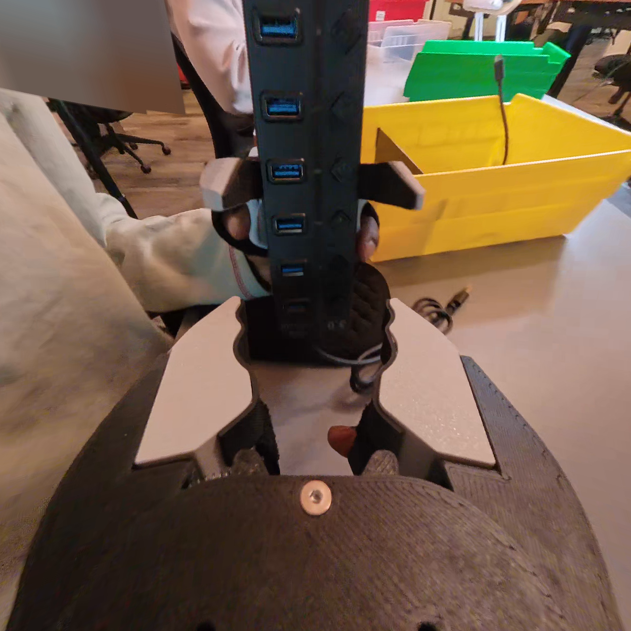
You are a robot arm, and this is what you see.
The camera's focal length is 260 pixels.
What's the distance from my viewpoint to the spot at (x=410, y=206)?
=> Around 98mm.
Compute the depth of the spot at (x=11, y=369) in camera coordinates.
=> Its depth is about 120mm.
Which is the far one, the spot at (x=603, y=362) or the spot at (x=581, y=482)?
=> The spot at (x=603, y=362) lies farther out.
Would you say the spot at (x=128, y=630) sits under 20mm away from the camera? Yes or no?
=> no
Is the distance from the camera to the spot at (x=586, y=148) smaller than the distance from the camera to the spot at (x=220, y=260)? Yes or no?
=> no
